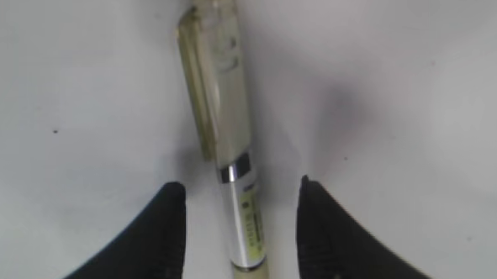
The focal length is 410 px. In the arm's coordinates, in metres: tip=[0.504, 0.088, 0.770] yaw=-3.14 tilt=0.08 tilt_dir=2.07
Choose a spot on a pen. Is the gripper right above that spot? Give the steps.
Pen: at (232, 168)
Going straight down, the gripper lands at: (242, 212)
Gap right in the picture ≈ -0.003 m
Gap up in the picture ≈ 0.015 m
Picture right, in the arm's axes = (cos(yaw), sin(yaw)) = (cos(-3.14), sin(-3.14)) = (-1.000, -0.002)
Picture up, in the arm's axes = (-sin(yaw), cos(yaw)) = (0.002, -1.000)
Move = gap right × picture right + gap up × picture up = -0.003 × (-1.000, -0.002) + 0.015 × (0.002, -1.000) = (0.003, -0.015) m
Goal = tip + move = (0.504, 0.088) + (0.003, -0.015) = (0.507, 0.073) m
Length of the move = √(0.003² + (-0.015)²) = 0.015 m
Lined up (within 0.02 m)? 0.015 < 0.02, so yes
